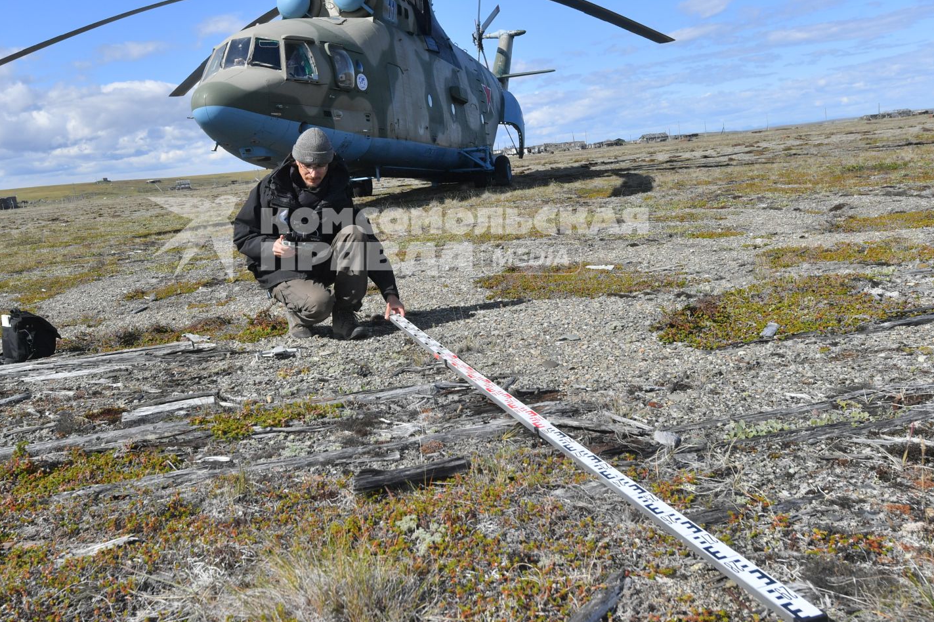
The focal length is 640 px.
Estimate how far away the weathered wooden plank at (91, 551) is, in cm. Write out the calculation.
Edges: (53, 563), (137, 536)
Real size: about 37.5 cm
Size in pixels = sqrt((137 - 53)^2 + (563 - 536)^2) = 88 px
Depth = focal length * real size / size in pixels = 640 * 37.5 / 88 = 272.7 cm
